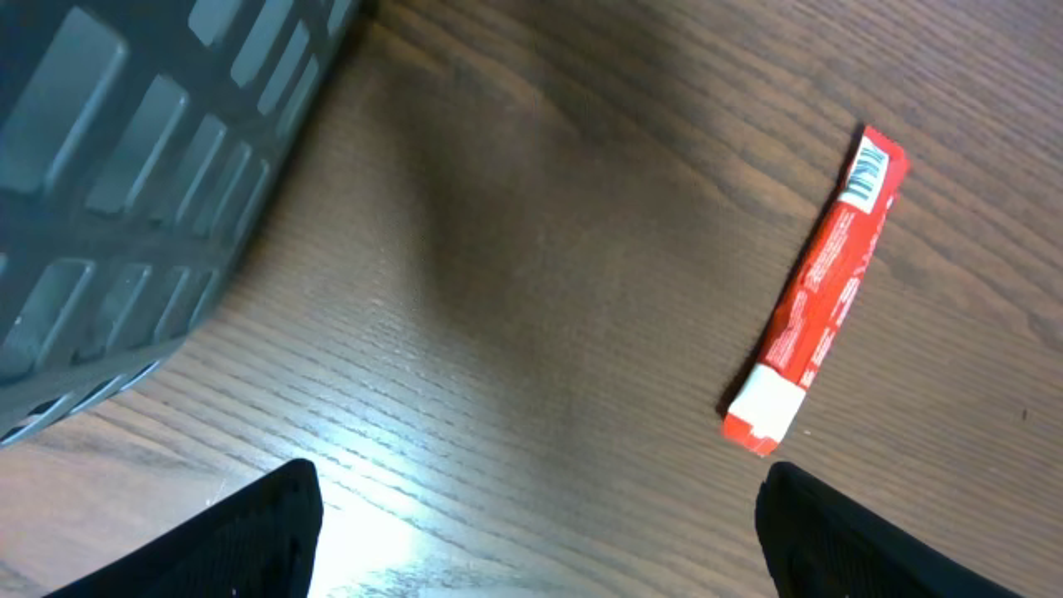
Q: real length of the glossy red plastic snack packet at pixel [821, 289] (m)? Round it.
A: The actual length of the glossy red plastic snack packet at pixel [821, 289] is close to 0.16 m.
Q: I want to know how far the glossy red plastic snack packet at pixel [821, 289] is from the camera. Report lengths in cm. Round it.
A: From the lens, the glossy red plastic snack packet at pixel [821, 289] is about 24 cm away.
